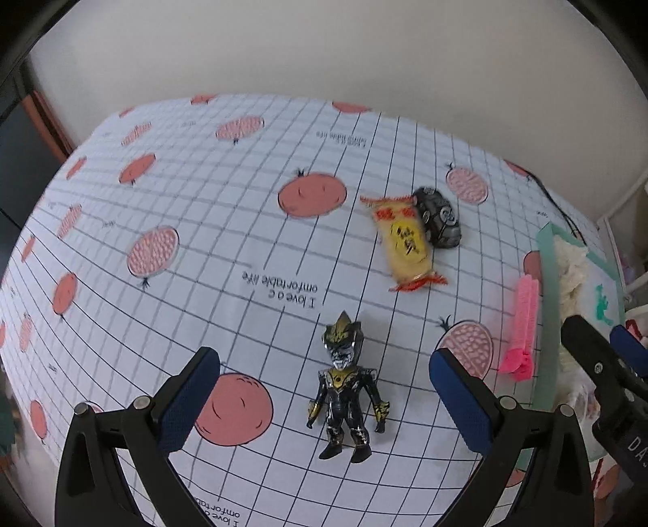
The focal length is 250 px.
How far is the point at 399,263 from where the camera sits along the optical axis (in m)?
0.187

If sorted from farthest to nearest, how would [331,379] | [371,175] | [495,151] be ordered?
1. [495,151]
2. [371,175]
3. [331,379]

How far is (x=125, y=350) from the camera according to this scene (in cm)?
17.0

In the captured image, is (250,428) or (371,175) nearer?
(250,428)

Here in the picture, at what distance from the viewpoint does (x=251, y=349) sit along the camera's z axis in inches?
7.08

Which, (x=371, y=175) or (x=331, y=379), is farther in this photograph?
(x=371, y=175)

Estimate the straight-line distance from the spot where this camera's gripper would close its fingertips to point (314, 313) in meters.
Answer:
0.063

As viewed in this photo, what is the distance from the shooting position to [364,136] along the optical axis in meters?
0.285

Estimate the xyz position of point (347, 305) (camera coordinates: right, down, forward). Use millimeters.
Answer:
(19, 22, 196)

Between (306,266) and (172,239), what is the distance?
141mm

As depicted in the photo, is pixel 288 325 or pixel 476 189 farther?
pixel 476 189

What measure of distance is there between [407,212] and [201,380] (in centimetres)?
19.8

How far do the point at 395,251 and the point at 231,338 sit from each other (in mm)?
145

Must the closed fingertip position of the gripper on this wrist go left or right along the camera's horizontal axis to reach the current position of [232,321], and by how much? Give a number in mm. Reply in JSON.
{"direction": "left", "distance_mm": 72}

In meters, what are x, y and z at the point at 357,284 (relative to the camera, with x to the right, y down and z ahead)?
(0.027, 0.005, 0.204)

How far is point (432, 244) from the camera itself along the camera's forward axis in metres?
0.221

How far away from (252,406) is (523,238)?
1.120ft

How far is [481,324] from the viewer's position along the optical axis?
0.631 ft

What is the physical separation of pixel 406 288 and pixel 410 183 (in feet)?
0.445

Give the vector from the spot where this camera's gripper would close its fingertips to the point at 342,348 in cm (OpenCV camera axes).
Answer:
(1.2, 1.1, 2.5)

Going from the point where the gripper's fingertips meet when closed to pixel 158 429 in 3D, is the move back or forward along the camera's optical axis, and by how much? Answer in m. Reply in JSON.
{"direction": "back", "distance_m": 0.078}

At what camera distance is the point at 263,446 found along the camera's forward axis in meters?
0.151

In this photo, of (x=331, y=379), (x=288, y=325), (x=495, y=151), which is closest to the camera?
(x=331, y=379)

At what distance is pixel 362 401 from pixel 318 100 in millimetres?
404

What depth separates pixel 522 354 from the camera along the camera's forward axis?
0.159 meters

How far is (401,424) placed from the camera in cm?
16.1

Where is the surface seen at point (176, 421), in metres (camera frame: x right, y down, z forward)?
(-0.049, 0.047, 0.061)
